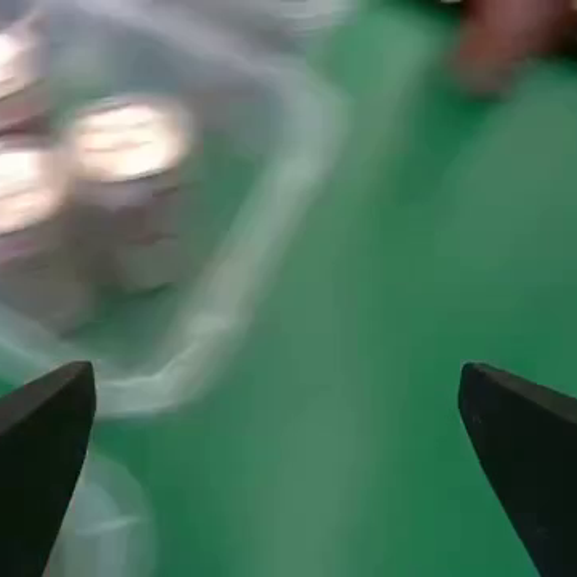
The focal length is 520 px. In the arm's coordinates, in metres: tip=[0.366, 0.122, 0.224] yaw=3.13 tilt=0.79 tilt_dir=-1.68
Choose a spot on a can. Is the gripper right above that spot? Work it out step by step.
Can: pixel (130, 130)
Going straight down, the gripper lands at: (219, 480)
Gap right in the image ≈ -0.050 m
Gap up in the image ≈ 0.139 m
Image right, in the arm's axes = (cos(yaw), sin(yaw)) = (cos(3.13), sin(3.13)) = (-1.000, 0.012)
Image up, in the arm's axes = (-sin(yaw), cos(yaw)) = (-0.012, -1.000)
Move = gap right × image right + gap up × image up = -0.050 × (-1.000, 0.012) + 0.139 × (-0.012, -1.000) = (0.048, -0.140) m
Goal = tip + move = (0.366, 0.122) + (0.048, -0.140) = (0.414, -0.018) m
Distance to move = √(0.048² + (-0.140)²) = 0.148 m
Lined up (within 0.02 m)? 0.148 ≥ 0.02, so no
